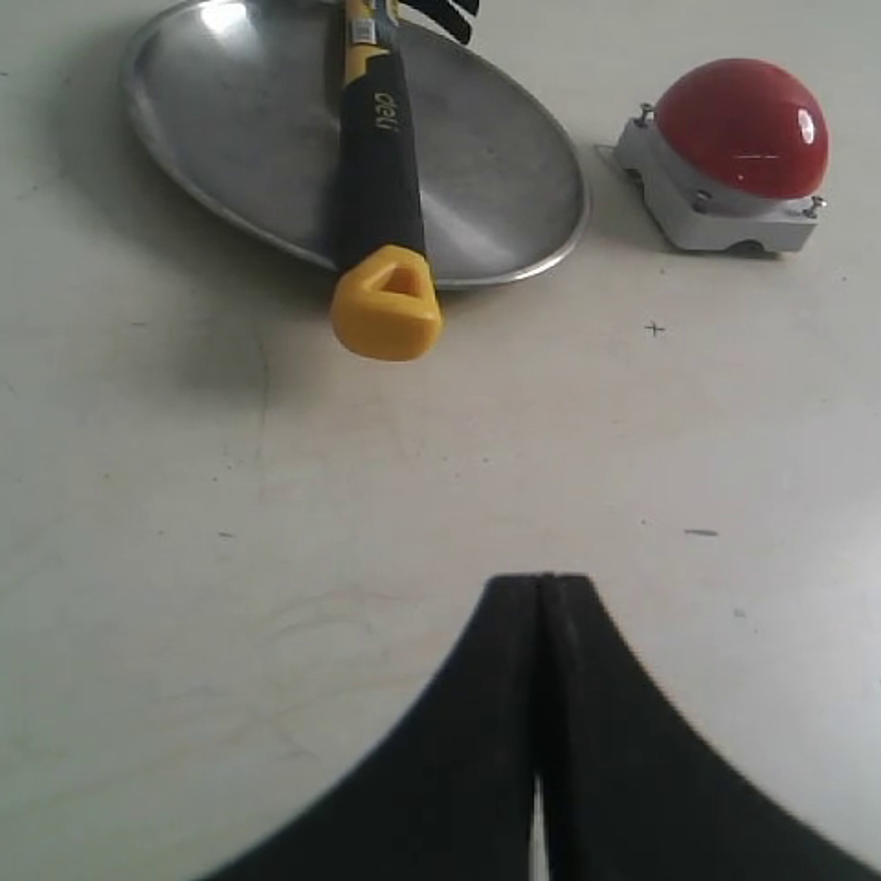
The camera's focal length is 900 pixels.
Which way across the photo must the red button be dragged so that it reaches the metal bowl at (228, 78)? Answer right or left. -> left
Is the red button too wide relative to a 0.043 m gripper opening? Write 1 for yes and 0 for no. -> 1
